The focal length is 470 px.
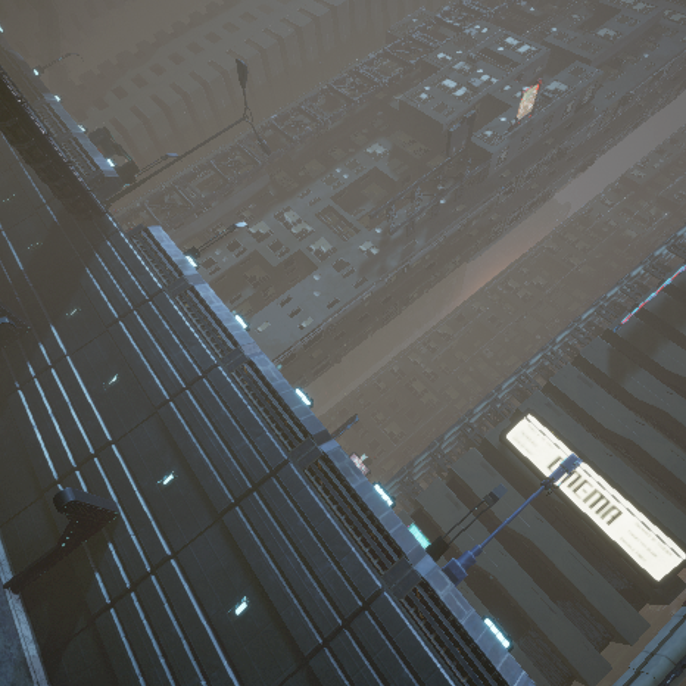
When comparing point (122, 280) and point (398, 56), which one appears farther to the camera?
point (398, 56)

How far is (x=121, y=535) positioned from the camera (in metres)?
19.5

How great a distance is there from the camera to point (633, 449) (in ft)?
103

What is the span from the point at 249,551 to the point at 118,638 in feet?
18.8

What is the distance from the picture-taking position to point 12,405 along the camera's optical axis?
22.7 meters

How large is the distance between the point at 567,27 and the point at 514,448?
51054 millimetres

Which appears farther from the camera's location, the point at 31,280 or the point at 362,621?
the point at 31,280

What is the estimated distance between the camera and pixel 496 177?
45.2 meters

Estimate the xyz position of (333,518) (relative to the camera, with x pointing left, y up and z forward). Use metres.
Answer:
(0.48, -7.07, 19.55)

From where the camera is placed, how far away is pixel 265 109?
65.4m

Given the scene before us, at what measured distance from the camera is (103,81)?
196 feet

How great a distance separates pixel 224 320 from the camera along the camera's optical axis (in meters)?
24.6

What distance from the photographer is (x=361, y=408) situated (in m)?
62.2

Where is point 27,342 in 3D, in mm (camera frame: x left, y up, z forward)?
(17265, 61, 24314)

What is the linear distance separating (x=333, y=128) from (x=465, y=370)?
34.5 metres

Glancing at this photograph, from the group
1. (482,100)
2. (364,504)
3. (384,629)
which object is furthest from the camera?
(482,100)

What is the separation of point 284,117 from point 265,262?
1705cm

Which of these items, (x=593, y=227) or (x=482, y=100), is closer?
(x=482, y=100)

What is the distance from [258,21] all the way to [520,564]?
69.9 meters

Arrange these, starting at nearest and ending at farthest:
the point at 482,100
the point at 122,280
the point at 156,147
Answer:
the point at 122,280 < the point at 482,100 < the point at 156,147

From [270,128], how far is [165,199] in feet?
44.1

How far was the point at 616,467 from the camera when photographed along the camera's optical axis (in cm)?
3038

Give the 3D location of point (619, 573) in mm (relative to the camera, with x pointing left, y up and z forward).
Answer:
(-15547, -13019, 29119)
